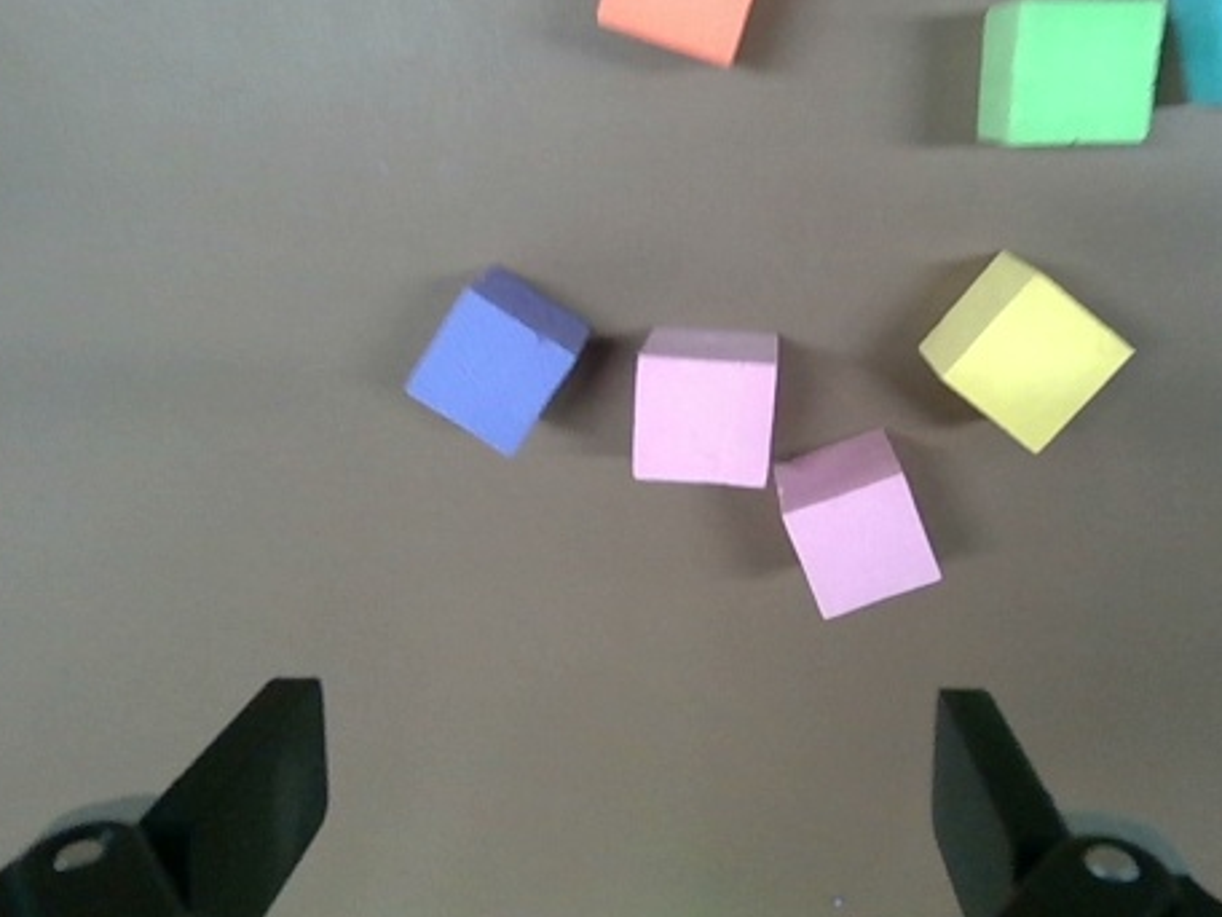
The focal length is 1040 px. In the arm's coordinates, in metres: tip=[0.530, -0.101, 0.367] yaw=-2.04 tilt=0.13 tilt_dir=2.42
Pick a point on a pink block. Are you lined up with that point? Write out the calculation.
Pink block: at (703, 379)
Spot straight below the gripper: (700, 313)
Error right in the picture ≈ 0.002 m
Error up in the picture ≈ -0.020 m
Picture right, in the arm's axes = (cos(yaw), sin(yaw)) = (cos(-2.04), sin(-2.04)) = (-0.452, -0.892)
Picture up, in the arm's axes = (-sin(yaw), cos(yaw)) = (0.892, -0.452)
Move = error right * picture right + error up * picture up = 0.002 * (-0.452, -0.892) + (-0.020) * (0.892, -0.452) = (-0.019, 0.007) m
New position = tip + move = (0.530, -0.101) + (-0.019, 0.007) = (0.511, -0.094) m
Length of the move = sqrt((-0.019)^2 + 0.007^2) = 0.02025 m
Lined up (within 0.02 m)? 0.02025 >= 0.02, so no
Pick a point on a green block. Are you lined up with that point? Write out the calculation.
Green block: at (1067, 63)
Spot straight below the gripper: (700, 313)
Error right in the picture ≈ 0.159 m
Error up in the picture ≈ 0.116 m
Picture right, in the arm's axes = (cos(yaw), sin(yaw)) = (cos(-2.04), sin(-2.04)) = (-0.452, -0.892)
Picture up, in the arm's axes = (-sin(yaw), cos(yaw)) = (0.892, -0.452)
Move = error right * picture right + error up * picture up = 0.159 * (-0.452, -0.892) + 0.116 * (0.892, -0.452) = (0.032, -0.194) m
New position = tip + move = (0.530, -0.101) + (0.032, -0.194) = (0.562, -0.295) m
Length of the move = sqrt(0.032^2 + (-0.194)^2) = 0.197 m
Lined up (within 0.02 m)? 0.197 >= 0.02, so no
